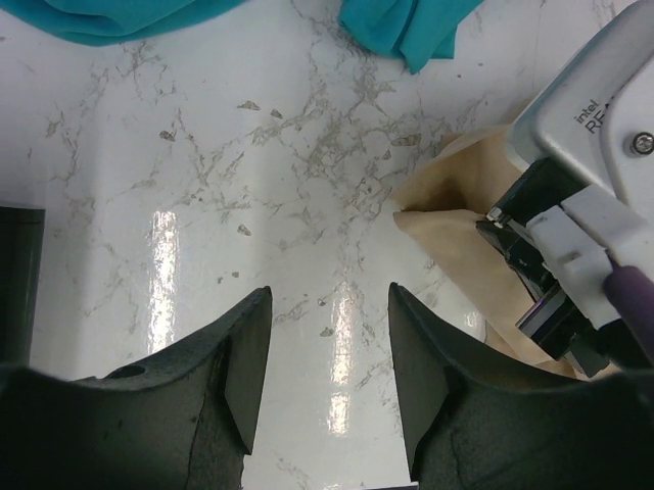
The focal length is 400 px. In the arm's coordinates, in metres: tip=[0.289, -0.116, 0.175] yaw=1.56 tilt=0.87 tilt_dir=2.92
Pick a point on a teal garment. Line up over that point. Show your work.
Teal garment: at (414, 31)
Spot straight below the gripper: (280, 263)
Error right in the picture ≈ 0.094 m
Error up in the picture ≈ 0.171 m
Picture right, in the arm's axes = (cos(yaw), sin(yaw)) = (cos(1.56), sin(1.56)) = (0.011, 1.000)
Picture up, in the arm's axes = (-sin(yaw), cos(yaw)) = (-1.000, 0.011)
Move = error right · picture right + error up · picture up = 0.094 · (0.011, 1.000) + 0.171 · (-1.000, 0.011) = (-0.170, 0.096) m
New position = tip + move = (0.289, -0.116) + (-0.170, 0.096) = (0.119, -0.020) m
Distance to move = √((-0.170)² + 0.096²) = 0.195 m
Already lined up (within 0.02 m)? 0.195 ≥ 0.02, so no
